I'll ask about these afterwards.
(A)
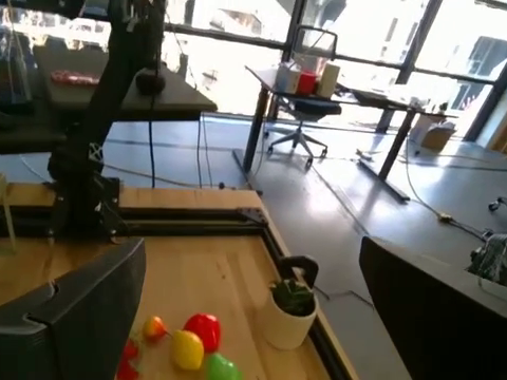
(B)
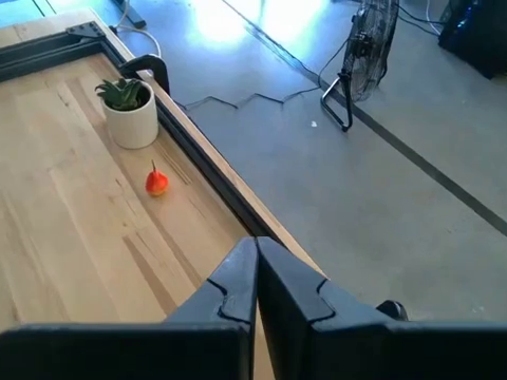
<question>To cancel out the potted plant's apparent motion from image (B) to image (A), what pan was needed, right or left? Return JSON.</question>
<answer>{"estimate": "right"}</answer>
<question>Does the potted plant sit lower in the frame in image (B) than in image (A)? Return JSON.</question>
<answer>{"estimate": "no"}</answer>
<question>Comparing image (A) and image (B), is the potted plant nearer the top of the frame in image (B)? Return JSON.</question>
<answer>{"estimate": "yes"}</answer>
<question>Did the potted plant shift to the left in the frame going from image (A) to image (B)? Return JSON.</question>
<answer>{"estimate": "yes"}</answer>
